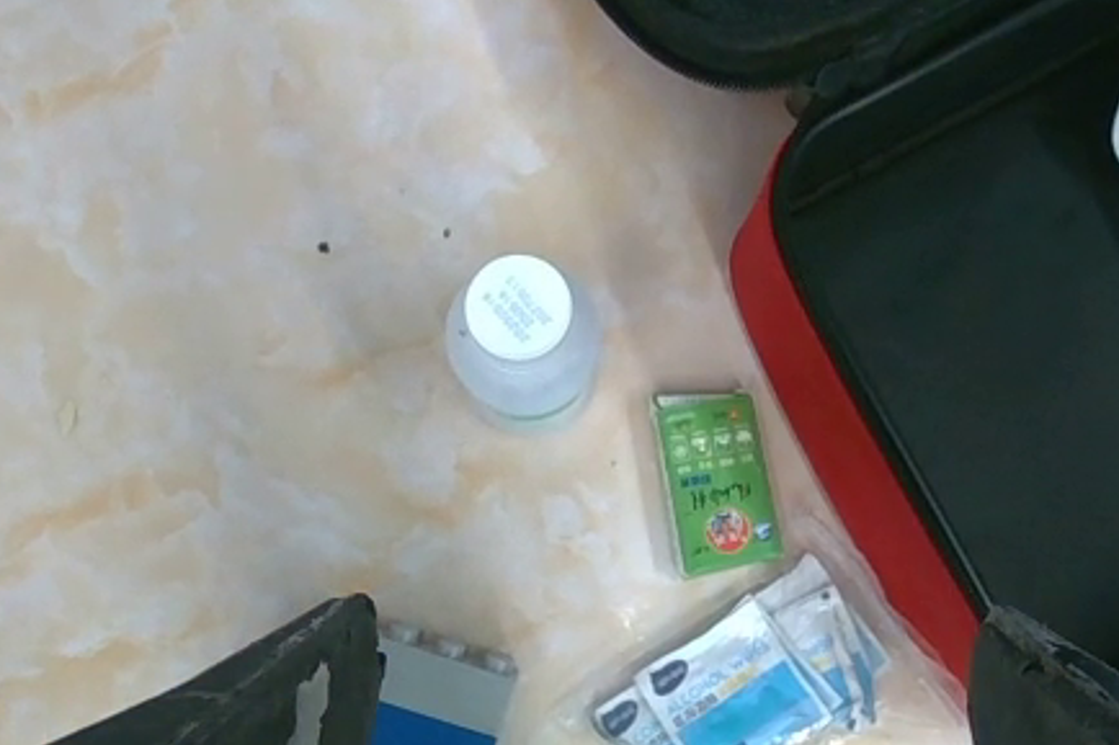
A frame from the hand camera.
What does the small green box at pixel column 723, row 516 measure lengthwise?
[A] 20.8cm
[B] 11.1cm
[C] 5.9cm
[C]
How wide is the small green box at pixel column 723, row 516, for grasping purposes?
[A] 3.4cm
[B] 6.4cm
[A]
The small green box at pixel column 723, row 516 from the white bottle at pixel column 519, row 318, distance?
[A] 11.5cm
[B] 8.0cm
[A]
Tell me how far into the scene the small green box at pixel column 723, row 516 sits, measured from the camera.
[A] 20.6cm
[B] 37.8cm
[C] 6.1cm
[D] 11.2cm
[B]
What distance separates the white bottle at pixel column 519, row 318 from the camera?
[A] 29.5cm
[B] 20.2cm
[A]
